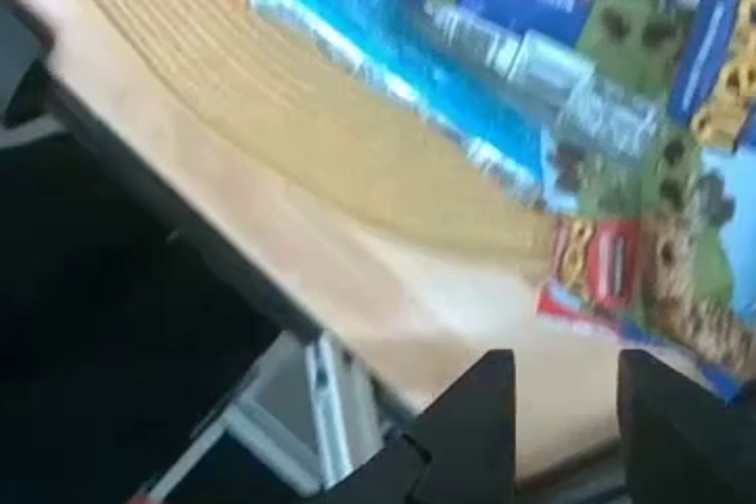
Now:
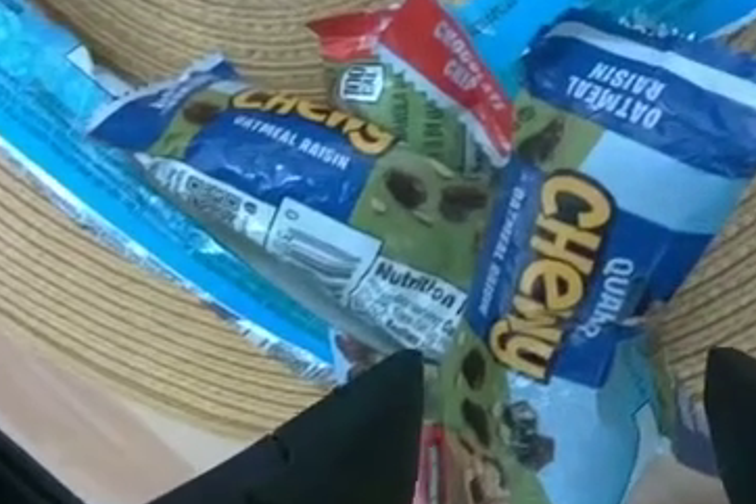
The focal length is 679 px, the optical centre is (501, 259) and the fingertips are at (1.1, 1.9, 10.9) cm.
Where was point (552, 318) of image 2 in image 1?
[741, 103]
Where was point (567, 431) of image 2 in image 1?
[745, 192]
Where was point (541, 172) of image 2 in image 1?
out of view
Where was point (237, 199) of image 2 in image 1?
[491, 37]
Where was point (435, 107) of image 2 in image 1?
out of view
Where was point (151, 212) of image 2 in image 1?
[411, 57]
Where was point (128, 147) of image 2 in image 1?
[415, 1]
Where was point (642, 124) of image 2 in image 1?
out of view
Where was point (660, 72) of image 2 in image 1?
out of view
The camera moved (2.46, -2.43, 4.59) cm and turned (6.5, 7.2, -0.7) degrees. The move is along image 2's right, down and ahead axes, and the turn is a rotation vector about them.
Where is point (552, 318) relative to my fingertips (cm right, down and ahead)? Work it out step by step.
Match in image 1: (741, 103)
Lens distortion: small
Without the rotation = (741, 103) rotated by (-6.5, -7.2, 0.7) degrees = (646, 189)
Disparity in y = 189 − 318 = -129 px
Pixels from centre = 189 − 259 = -70 px
Depth = (focal length × move down − pixels from centre × move ahead) / disparity = (679 × (-2.43) − (-70) × 4.59) / (-129) = (-1649.97 − (-321.3)) / (-129) = -1328.67 / (-129) = 10.3 cm
Right of the camera = (x − centre x) × depth / focal length = (552 − 501) × 10.3 / 679 = 0.8 cm
Down from the camera = (y − centre y) × depth / focal length = (318 − 259) × 10.3 / 679 = 0.9 cm
From the fingertips = (right, down, depth) − fingertips = (0.8, 0.9, 10.3) − (1.1, 1.9, 10.9) = (-0.3, -1.0, -0.6) cm
Between the fingers? maybe
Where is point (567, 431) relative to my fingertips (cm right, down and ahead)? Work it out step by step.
Match in image 1: (745, 192)
Lens distortion: small
Without the rotation = (745, 192) rotated by (-6.5, -7.2, 0.7) degrees = (652, 273)
Disparity in y = 273 − 431 = -158 px
Pixels from centre = 273 − 259 = 14 px
Depth = (focal length × move down − pixels from centre × move ahead) / disparity = (679 × (-2.43) − 14 × 4.59) / (-158) = (-1649.97 − 64.26) / (-158) = -1714.23 / (-158) = 10.8 cm
Right of the camera = (x − centre x) × depth / focal length = (567 − 501) × 10.8 / 679 = 1.0 cm
Down from the camera = (y − centre y) × depth / focal length = (431 − 259) × 10.8 / 679 = 2.7 cm
From the fingertips = (right, down, depth) − fingertips = (1.0, 2.7, 10.8) − (1.1, 1.9, 10.9) = (-0.1, 0.8, -0.1) cm
Between the fingers? yes
